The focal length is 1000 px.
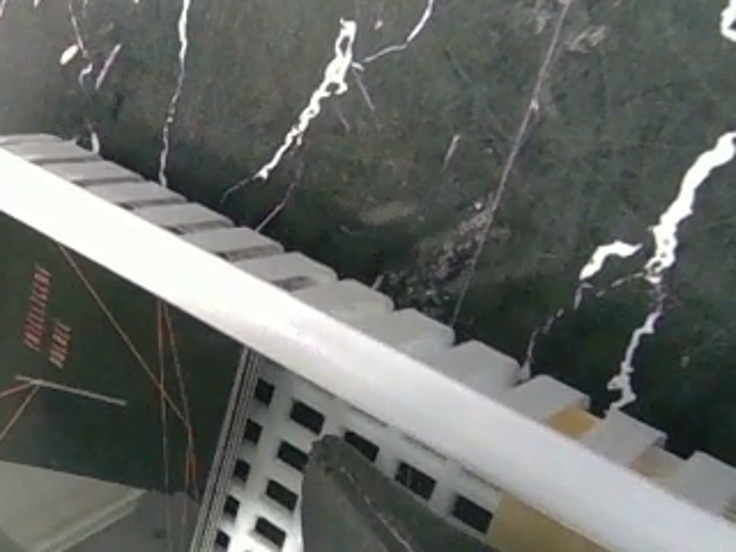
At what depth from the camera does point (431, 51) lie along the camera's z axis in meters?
0.14

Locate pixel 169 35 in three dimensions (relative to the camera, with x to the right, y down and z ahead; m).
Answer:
(-0.032, -0.038, 0.158)

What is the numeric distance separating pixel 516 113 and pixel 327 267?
0.03m

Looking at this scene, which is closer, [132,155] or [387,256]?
[387,256]

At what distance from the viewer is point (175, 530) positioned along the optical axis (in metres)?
0.15

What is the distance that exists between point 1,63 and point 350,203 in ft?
0.26

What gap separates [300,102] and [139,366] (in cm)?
4.6

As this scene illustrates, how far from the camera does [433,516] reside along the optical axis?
11.2 cm

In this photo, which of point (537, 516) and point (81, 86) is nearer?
point (537, 516)

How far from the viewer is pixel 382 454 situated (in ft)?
0.49

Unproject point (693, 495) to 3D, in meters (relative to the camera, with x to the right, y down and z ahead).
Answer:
(0.030, 0.021, 0.100)

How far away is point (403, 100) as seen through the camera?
0.461 feet

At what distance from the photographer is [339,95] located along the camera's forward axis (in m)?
0.14

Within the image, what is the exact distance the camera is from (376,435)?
0.15m

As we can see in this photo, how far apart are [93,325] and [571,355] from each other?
0.07m

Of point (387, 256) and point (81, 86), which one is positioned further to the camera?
point (81, 86)

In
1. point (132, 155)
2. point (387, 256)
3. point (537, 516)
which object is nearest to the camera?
point (537, 516)

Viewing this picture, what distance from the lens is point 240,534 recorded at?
167mm

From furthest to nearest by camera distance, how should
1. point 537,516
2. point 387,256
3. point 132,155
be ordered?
point 132,155, point 387,256, point 537,516

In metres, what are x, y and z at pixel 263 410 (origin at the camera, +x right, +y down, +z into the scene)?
(-0.017, 0.022, 0.160)

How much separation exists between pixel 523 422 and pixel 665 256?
0.04 meters

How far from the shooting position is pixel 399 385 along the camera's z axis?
0.345 ft
